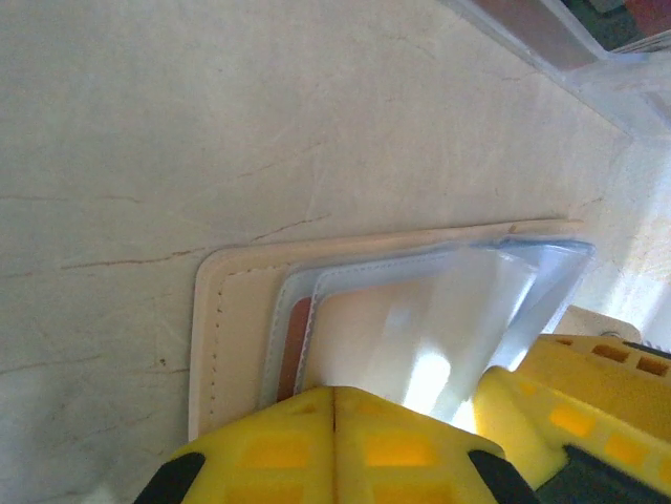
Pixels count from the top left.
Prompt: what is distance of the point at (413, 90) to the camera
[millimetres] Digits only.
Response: 80

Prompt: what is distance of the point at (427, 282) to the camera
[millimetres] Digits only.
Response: 112

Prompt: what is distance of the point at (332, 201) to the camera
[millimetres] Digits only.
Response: 78

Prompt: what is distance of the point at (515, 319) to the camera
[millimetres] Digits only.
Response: 162

